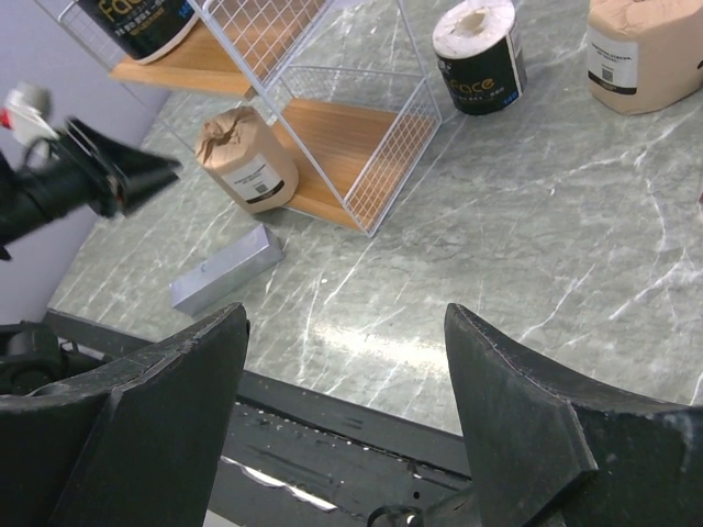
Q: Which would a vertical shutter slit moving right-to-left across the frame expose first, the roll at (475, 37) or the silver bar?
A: the roll
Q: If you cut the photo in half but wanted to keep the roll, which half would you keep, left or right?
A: right
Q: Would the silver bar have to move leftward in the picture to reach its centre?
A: no
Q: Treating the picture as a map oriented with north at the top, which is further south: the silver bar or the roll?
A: the silver bar
